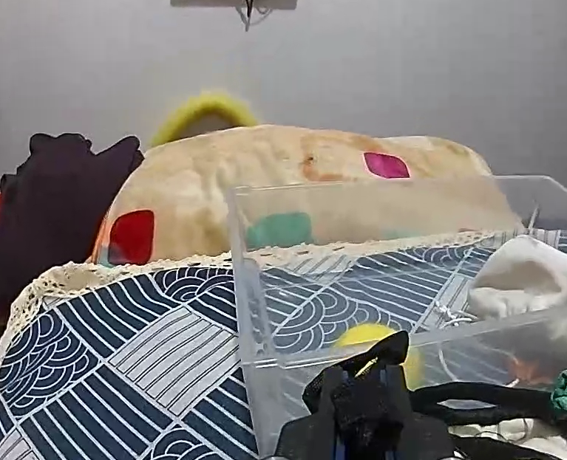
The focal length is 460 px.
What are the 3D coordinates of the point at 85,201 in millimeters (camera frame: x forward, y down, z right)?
(673, -48, -316)

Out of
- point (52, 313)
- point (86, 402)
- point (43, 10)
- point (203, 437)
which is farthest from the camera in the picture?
point (43, 10)

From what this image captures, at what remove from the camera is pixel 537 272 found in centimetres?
23.5

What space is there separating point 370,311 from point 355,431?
209 millimetres

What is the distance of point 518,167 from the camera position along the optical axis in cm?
171.0

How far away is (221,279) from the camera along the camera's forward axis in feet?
1.121

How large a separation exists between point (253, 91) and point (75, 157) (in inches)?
33.09

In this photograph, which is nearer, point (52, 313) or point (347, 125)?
point (52, 313)

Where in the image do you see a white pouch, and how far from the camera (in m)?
(529,281), 0.239 m

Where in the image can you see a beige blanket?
(304, 175)

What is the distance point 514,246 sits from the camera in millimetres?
250

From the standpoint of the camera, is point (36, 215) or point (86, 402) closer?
point (86, 402)

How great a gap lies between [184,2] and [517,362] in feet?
4.774

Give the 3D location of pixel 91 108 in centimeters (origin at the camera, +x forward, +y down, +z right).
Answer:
(143.8, -42.0, -67.4)

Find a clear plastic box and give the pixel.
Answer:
[440,307]

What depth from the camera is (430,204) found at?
12.75 inches

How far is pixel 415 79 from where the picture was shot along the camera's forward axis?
1.511 meters

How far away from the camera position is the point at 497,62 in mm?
1495

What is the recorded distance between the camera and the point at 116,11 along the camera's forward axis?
51.19 inches

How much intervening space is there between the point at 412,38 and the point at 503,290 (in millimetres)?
1415
